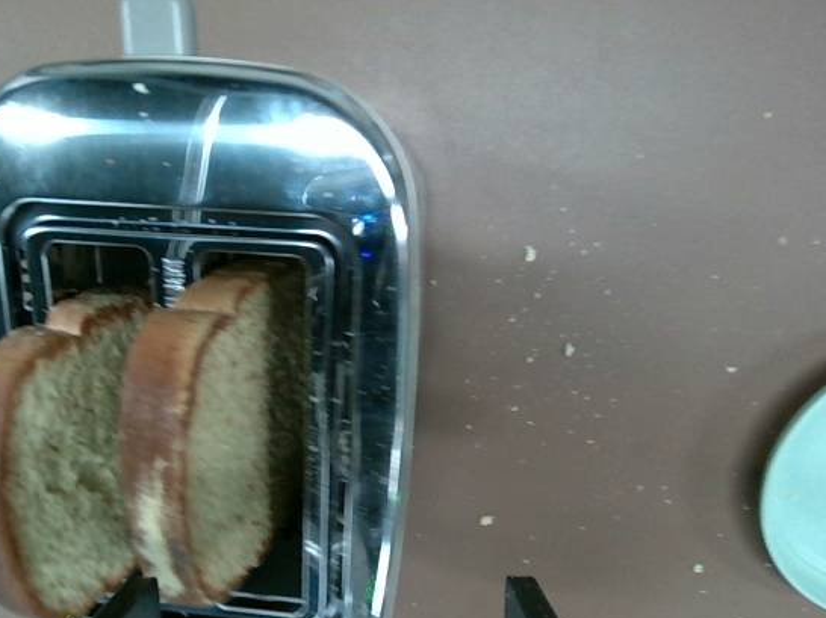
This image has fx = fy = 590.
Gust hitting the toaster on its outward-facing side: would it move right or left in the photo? right
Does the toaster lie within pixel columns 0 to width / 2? yes
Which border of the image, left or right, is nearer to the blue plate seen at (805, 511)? right
